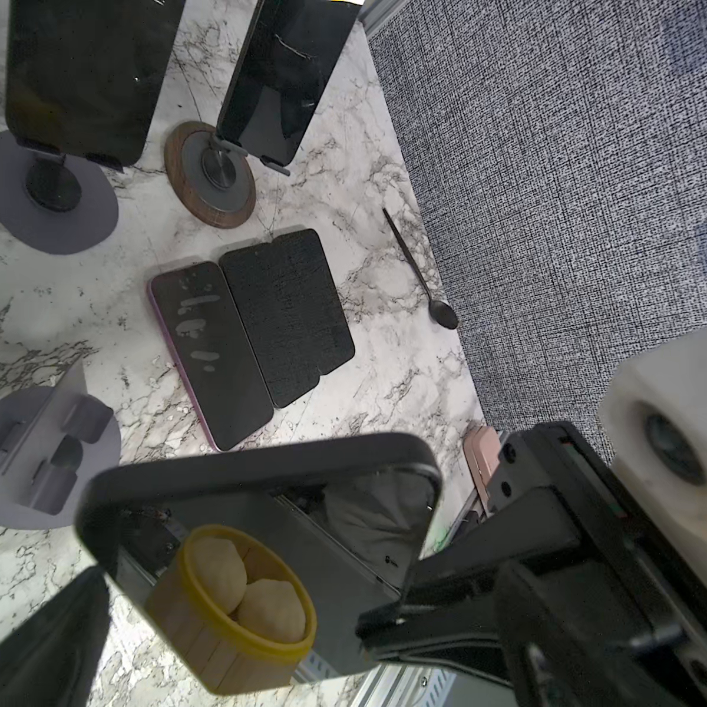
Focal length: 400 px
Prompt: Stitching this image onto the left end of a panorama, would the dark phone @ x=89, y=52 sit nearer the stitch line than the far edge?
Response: No.

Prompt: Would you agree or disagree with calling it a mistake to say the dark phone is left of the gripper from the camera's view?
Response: Disagree.

